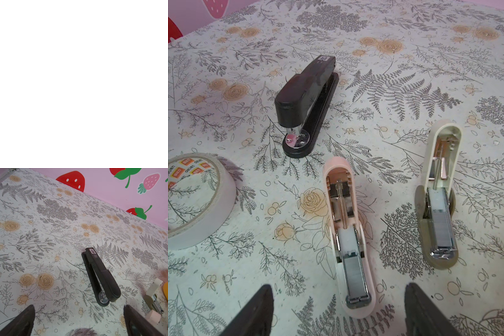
Checking the cream stapler at pixel (438,196) against the pink stapler at pixel (351,235), the one nearer my gripper is the pink stapler.
